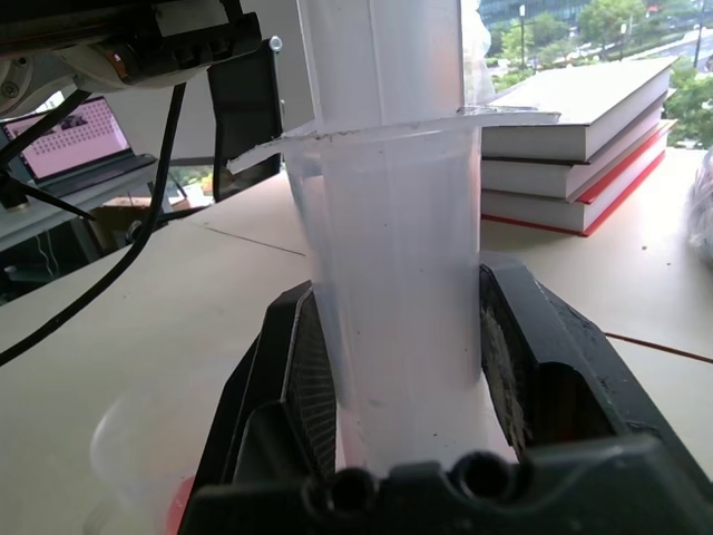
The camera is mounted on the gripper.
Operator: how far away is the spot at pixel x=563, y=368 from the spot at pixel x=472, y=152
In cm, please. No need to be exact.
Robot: 4 cm.
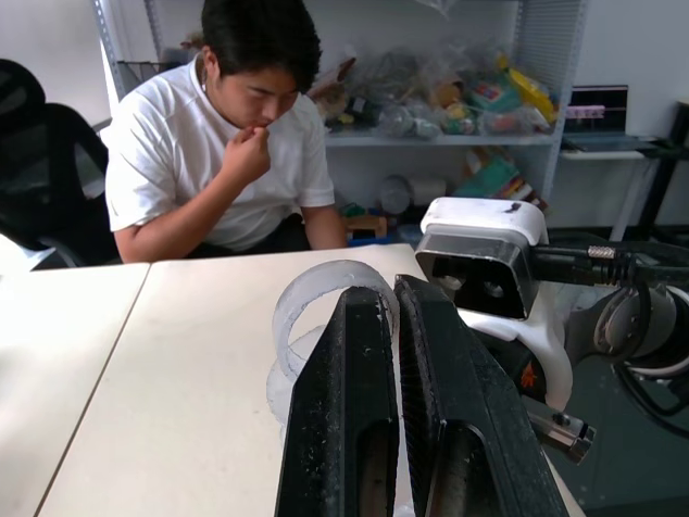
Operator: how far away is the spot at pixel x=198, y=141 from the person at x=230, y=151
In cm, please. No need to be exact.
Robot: 7 cm.
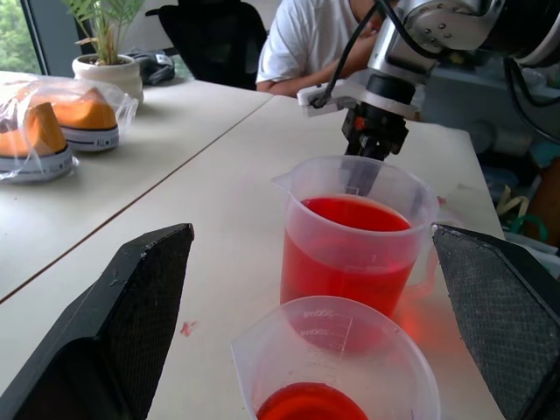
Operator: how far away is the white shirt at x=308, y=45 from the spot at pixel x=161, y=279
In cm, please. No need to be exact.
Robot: 96 cm.
